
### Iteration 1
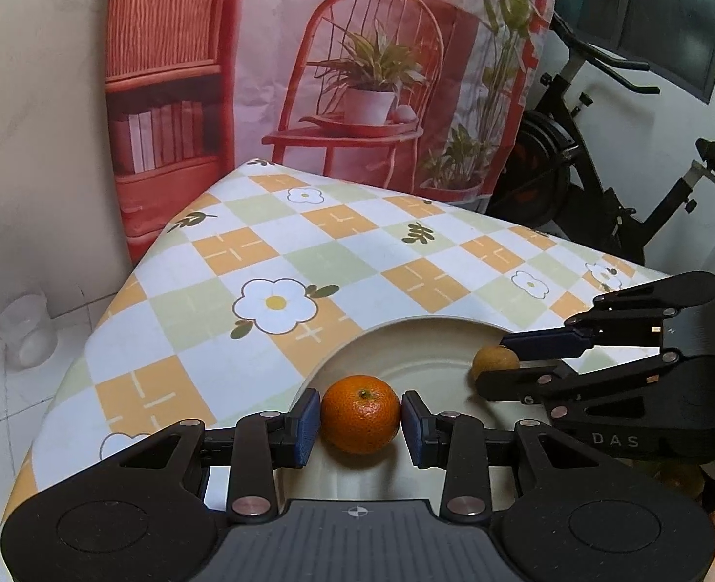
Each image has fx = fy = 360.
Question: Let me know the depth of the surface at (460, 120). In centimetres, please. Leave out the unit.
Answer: 95.8


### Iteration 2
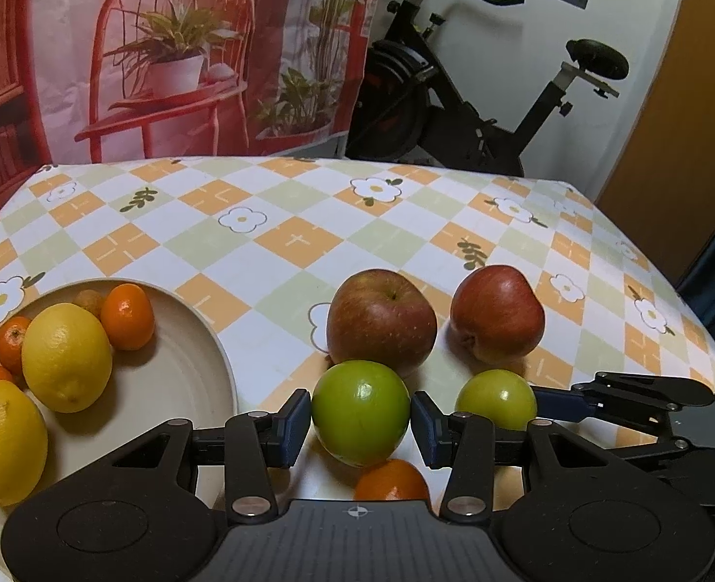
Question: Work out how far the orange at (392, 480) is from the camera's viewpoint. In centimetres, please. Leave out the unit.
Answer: 13.7

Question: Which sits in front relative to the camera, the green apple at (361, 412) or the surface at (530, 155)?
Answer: green apple at (361, 412)

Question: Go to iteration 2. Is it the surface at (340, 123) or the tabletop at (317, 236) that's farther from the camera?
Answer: surface at (340, 123)


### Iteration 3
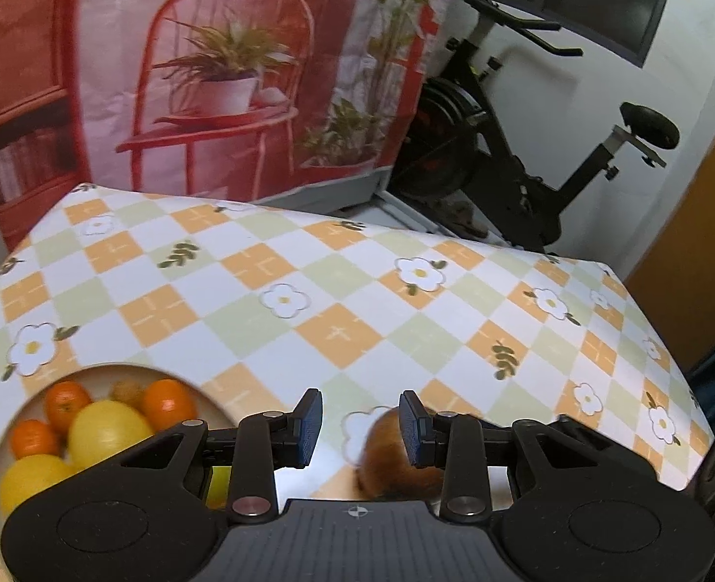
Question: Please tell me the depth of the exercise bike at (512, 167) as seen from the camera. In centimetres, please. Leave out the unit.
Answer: 100.5

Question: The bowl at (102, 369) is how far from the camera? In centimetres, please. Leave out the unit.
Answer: 20.0

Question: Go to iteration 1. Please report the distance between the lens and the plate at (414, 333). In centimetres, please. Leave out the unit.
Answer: 21.3

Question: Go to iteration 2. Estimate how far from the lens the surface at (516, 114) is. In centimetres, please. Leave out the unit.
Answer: 123.6

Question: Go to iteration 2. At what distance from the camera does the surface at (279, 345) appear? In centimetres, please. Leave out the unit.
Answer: 22.6

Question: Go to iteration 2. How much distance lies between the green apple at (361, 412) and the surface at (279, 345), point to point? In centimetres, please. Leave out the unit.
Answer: 10.5

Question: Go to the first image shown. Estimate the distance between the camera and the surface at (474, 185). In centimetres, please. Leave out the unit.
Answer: 119.1

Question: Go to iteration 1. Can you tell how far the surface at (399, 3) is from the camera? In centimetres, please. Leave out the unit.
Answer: 59.4

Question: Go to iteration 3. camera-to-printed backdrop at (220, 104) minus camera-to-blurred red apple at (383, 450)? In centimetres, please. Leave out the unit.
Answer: 48.6

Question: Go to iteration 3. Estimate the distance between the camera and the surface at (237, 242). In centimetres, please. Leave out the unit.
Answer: 36.9

